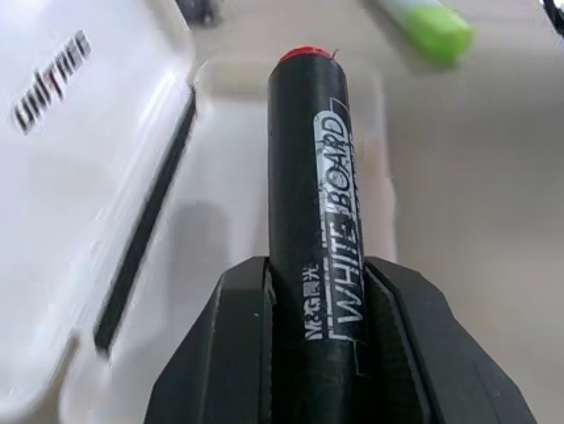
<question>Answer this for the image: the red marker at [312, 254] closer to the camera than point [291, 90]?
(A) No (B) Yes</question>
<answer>B</answer>
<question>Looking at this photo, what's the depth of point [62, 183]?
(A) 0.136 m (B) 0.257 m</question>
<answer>A</answer>
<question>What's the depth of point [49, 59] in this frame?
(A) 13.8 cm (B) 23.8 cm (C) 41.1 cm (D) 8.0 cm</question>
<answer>A</answer>
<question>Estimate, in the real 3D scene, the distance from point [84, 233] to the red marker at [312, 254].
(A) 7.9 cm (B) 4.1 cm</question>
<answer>A</answer>
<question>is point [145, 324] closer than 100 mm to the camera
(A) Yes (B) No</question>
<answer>B</answer>
